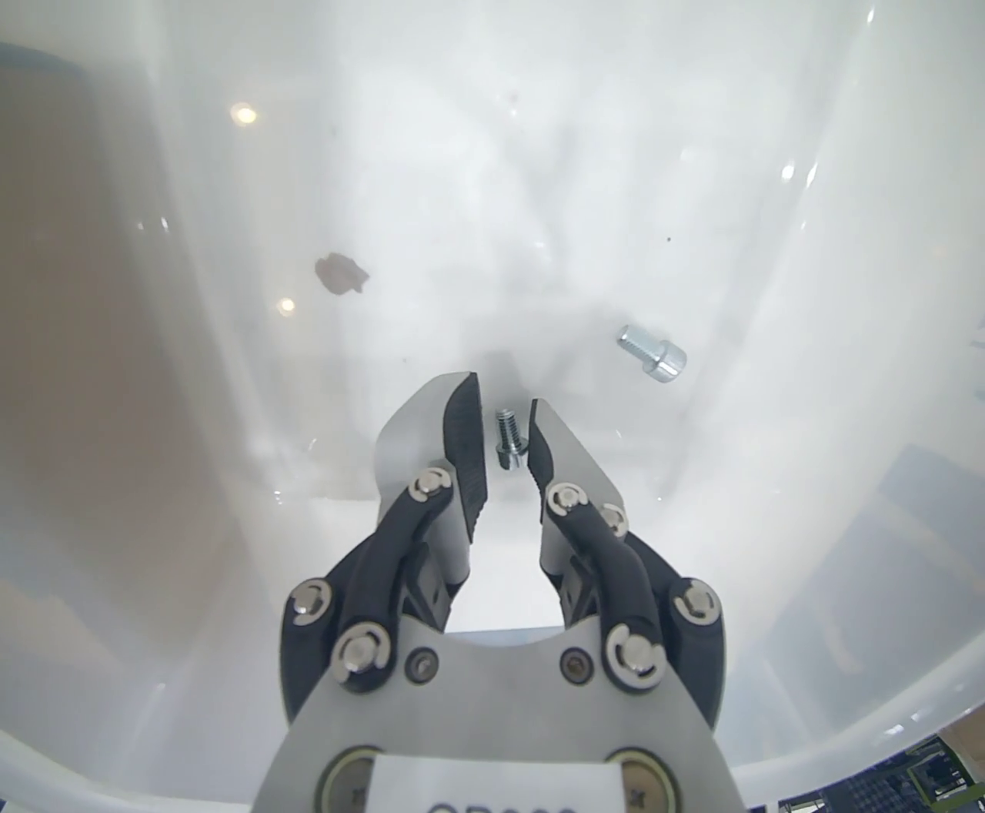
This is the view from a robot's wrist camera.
the small steel bolt at (x=510, y=440)–the dark scrap at (x=339, y=274) distance = 0.079 m
